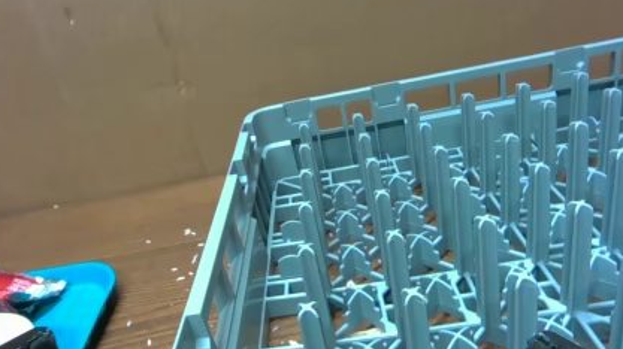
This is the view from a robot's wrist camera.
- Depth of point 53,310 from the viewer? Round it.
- about 0.43 m
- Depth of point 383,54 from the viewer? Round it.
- about 0.58 m
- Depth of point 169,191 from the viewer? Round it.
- about 0.62 m
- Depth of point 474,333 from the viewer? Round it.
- about 0.31 m
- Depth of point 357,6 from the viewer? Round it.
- about 0.55 m
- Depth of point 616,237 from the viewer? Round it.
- about 0.35 m
